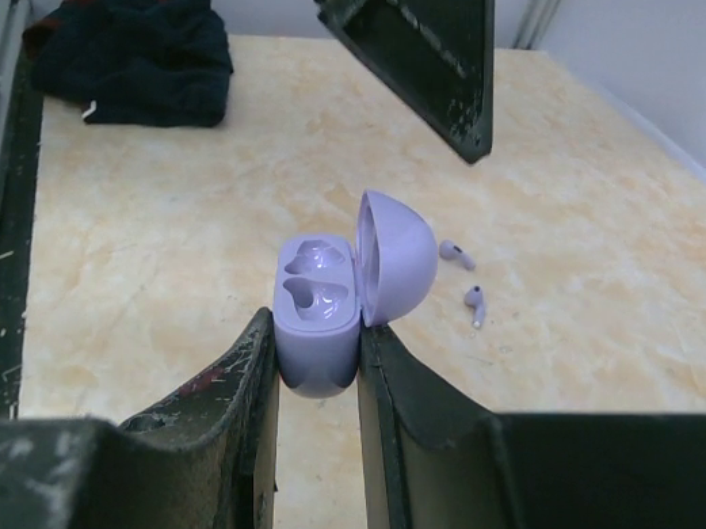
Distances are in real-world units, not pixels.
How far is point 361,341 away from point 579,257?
411mm

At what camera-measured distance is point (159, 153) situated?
1.511 ft

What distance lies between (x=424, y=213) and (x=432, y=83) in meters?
0.275

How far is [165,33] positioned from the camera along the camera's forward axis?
0.497 m

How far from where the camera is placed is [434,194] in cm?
50.3

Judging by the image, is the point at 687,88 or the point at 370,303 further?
the point at 687,88

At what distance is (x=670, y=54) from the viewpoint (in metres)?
0.674

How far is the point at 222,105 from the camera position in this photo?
0.500 metres

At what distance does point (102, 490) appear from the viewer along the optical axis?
3.9cm

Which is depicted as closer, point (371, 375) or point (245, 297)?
point (371, 375)

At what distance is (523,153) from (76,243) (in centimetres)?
46.0

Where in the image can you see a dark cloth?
[144, 49]

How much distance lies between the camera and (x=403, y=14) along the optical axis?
0.643 ft

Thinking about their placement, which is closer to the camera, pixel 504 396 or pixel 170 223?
pixel 504 396

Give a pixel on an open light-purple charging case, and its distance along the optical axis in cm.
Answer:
(316, 304), 12.5 cm

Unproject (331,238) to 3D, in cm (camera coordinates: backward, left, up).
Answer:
(-14.5, 0.6, 0.7)

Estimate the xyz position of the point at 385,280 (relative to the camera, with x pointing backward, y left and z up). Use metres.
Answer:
(-0.117, -0.007, -0.003)

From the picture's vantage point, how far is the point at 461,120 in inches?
8.49

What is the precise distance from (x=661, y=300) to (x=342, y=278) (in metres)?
0.431
